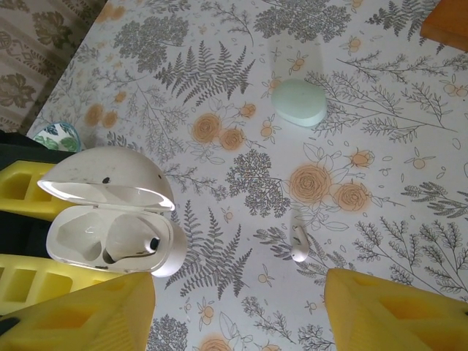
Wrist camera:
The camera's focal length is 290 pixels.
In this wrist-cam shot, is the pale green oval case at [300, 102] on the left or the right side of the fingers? That's right.
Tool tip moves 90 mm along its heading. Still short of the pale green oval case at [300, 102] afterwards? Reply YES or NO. YES
